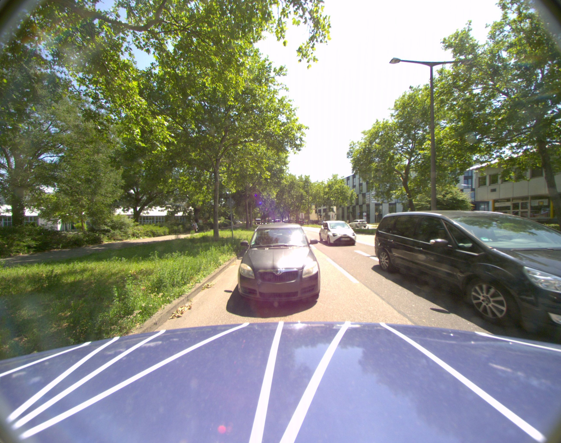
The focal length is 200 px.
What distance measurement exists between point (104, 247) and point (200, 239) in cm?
582

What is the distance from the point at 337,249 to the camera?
10.8 m

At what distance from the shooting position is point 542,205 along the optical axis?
874 inches

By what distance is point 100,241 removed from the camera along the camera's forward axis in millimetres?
13105

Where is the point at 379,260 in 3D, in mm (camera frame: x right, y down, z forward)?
(2944, 1119, 5935)

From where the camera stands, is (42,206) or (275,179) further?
(275,179)

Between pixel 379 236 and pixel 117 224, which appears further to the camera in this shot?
pixel 117 224

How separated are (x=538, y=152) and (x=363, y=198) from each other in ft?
181

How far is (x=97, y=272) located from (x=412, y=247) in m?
8.77

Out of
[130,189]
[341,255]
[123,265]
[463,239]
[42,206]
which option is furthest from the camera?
[130,189]

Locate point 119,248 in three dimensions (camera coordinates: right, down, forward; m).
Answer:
(-9.72, 1.51, 11.83)

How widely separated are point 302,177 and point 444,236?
175 feet

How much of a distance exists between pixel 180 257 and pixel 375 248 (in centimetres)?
676

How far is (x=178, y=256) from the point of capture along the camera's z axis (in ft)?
27.4

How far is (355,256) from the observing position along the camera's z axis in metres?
8.90

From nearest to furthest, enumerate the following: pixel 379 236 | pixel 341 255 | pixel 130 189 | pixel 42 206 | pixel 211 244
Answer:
1. pixel 379 236
2. pixel 341 255
3. pixel 211 244
4. pixel 42 206
5. pixel 130 189

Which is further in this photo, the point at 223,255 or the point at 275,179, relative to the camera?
the point at 275,179

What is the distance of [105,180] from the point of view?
13296 millimetres

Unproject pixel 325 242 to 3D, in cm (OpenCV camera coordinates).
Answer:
(284, 123, 1264)

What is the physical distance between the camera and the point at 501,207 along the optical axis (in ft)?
89.2

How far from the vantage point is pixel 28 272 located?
6022 millimetres

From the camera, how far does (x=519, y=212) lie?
958 inches

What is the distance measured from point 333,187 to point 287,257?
57.8 metres
